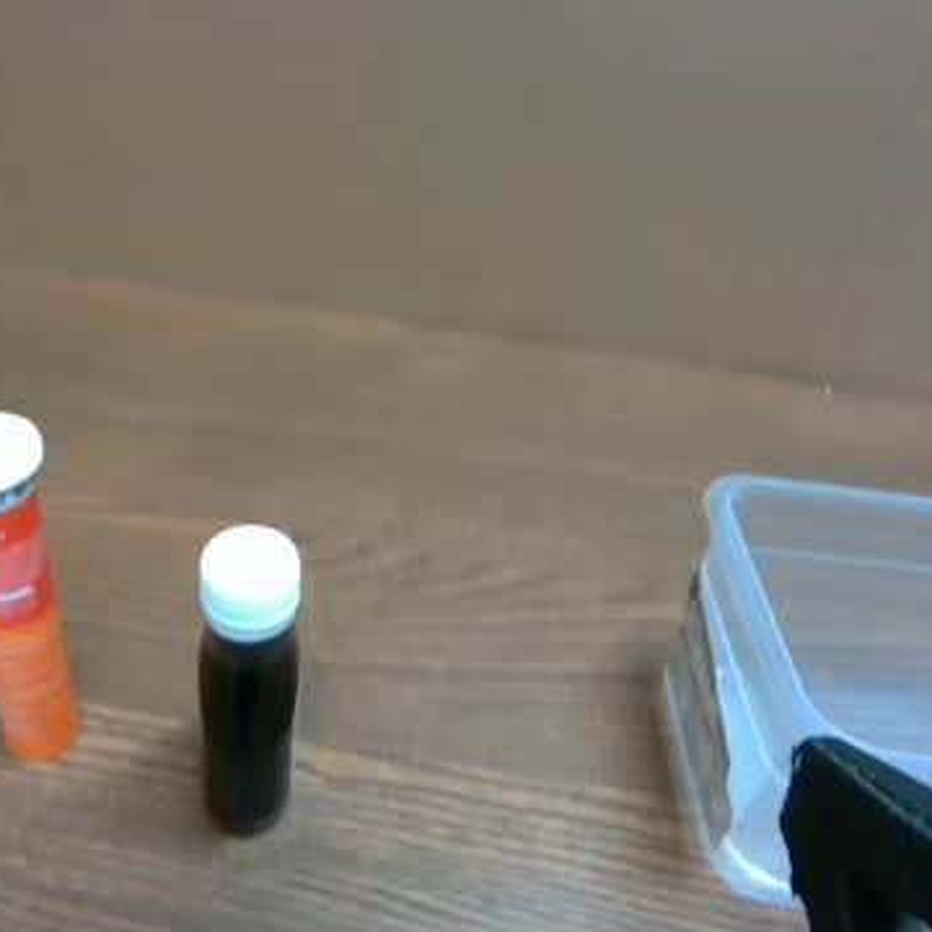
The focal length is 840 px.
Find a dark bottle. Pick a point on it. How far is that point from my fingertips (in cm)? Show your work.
Where the fingertips would meet: at (374, 766), depth ≈ 9.5 cm
Dark bottle: at (249, 560), depth ≈ 24.8 cm
Forward = object depth - fingertip depth = 24.8 - 9.5 = 15.3 cm
Right of the fingertips ≈ -3.8 cm
Down from the fingertips ≈ -0.7 cm
Distance = sqrt(forward^2 + right^2 + down^2) = sqrt(15.3^2 + (-3.8)^2 + (-0.7)^2) = 15.8 cm
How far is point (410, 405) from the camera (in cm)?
53.6
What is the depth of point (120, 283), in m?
0.635
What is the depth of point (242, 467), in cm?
46.8
